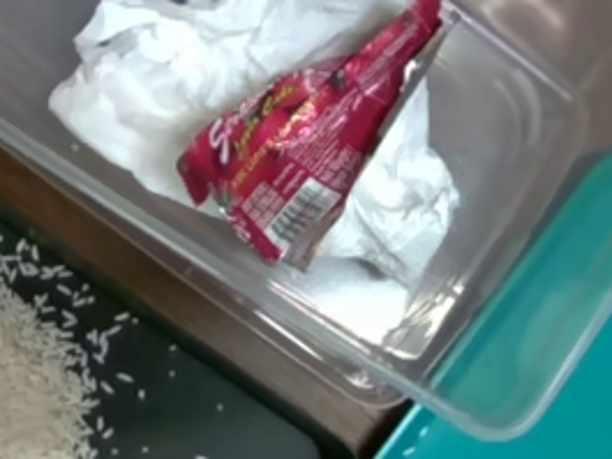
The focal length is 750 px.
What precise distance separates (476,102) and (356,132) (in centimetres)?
8.7

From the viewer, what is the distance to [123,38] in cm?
30.7

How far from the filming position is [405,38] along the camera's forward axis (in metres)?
0.311

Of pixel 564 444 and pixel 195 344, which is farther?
pixel 564 444

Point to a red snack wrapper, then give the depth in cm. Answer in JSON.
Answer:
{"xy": [312, 139], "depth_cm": 30.8}

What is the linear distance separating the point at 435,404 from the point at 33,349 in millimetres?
177

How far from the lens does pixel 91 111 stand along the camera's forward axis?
31.1 cm

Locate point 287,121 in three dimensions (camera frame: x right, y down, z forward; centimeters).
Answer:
(-0.7, -4.4, 30.7)

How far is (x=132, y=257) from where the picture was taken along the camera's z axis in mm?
338

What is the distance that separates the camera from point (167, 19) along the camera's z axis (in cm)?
30.7

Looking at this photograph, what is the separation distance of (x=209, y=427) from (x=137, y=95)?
14.9cm

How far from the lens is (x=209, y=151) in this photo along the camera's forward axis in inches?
11.43

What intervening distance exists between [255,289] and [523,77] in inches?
7.38

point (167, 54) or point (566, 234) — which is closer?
point (167, 54)

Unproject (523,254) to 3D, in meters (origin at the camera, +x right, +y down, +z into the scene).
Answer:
(0.105, 0.012, 0.360)

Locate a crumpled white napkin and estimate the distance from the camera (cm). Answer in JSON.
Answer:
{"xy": [162, 56], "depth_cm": 30.7}

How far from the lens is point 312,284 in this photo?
1.118ft

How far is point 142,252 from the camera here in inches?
13.35

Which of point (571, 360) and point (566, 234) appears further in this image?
point (566, 234)
